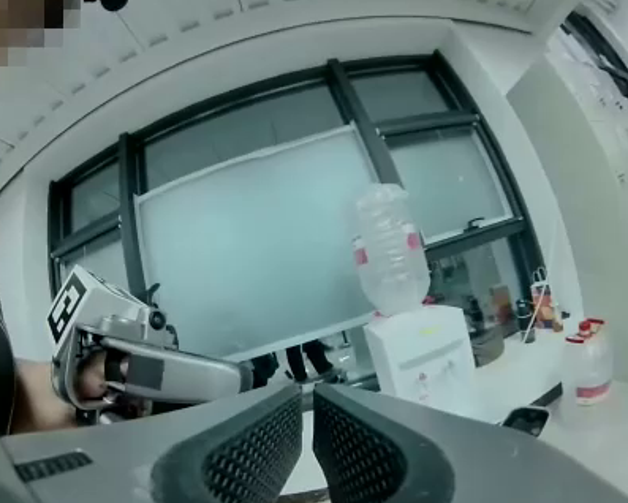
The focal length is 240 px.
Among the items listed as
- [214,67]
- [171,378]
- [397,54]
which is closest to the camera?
[171,378]

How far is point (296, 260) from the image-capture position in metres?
1.403

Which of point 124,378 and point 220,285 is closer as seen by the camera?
point 124,378

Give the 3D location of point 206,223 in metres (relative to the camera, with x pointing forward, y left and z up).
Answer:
(1.440, 0.684, 0.183)

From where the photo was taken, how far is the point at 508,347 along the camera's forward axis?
112.5 centimetres

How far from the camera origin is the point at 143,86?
126.2 cm

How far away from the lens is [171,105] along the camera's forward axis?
1480mm

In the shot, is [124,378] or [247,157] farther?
[247,157]

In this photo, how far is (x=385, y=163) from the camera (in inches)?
55.21

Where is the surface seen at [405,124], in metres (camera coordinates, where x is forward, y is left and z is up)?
(1.459, -0.614, 0.855)

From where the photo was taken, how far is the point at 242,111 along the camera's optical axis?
5.377ft

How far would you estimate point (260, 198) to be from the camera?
1462 mm

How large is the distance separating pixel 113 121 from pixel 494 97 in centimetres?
275.5

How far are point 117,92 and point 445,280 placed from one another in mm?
2643

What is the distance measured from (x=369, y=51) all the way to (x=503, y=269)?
76.59 inches

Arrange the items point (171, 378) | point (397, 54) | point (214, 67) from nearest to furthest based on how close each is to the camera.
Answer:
point (171, 378)
point (214, 67)
point (397, 54)

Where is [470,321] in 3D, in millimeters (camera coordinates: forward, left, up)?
(1517, -1139, -494)

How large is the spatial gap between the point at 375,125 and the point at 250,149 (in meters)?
0.856

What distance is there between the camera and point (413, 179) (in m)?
1.477

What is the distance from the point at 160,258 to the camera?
1.406m

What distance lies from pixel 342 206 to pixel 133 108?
169.4 cm

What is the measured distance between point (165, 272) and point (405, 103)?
7.041ft

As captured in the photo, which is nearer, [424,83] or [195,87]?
[195,87]
